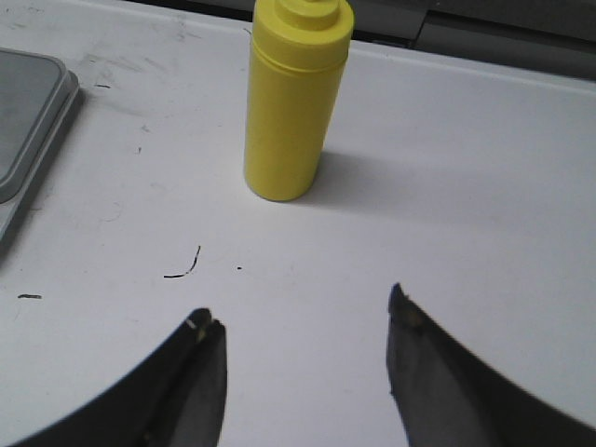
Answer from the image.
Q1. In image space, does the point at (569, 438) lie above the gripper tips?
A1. no

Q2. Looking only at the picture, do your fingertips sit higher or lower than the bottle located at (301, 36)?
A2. lower

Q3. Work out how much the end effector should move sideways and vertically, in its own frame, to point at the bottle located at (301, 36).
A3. 0.001m left, 0.073m up

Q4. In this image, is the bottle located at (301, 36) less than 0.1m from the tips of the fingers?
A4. no

